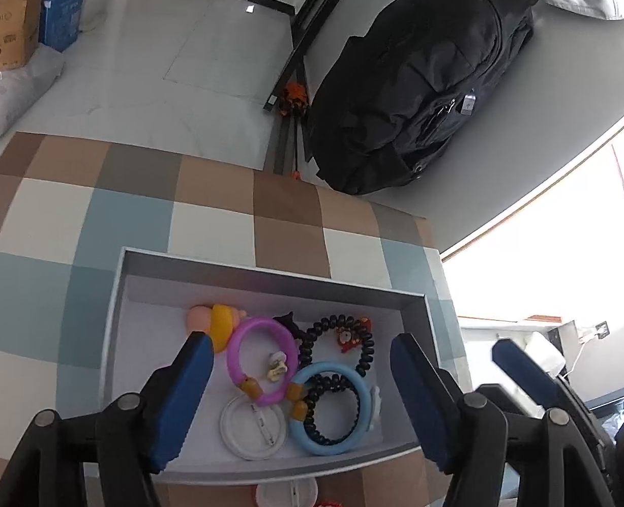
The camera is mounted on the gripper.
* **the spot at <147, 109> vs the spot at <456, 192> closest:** spot at <456, 192>
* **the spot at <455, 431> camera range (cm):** 6.4
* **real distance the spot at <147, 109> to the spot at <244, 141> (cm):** 32.8
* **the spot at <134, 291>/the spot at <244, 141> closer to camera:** spot at <134, 291>
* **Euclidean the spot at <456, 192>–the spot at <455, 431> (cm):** 45.1
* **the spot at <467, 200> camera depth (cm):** 42.7
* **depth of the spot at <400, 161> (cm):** 43.2
